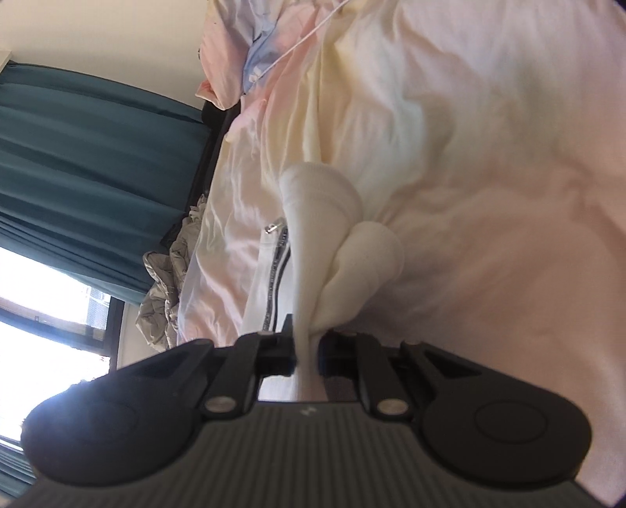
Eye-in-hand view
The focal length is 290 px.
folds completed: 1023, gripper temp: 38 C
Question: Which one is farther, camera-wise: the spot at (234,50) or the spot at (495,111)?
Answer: The spot at (234,50)

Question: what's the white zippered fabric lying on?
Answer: the pastel bedding

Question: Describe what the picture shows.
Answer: A black gripper holds a white fabric item with a dark zipper over pastel bedding, with teal curtains and a bright window on the left.

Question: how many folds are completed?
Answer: 1023 folds

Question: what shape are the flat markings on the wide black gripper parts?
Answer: They are round, like ovals from this angle.

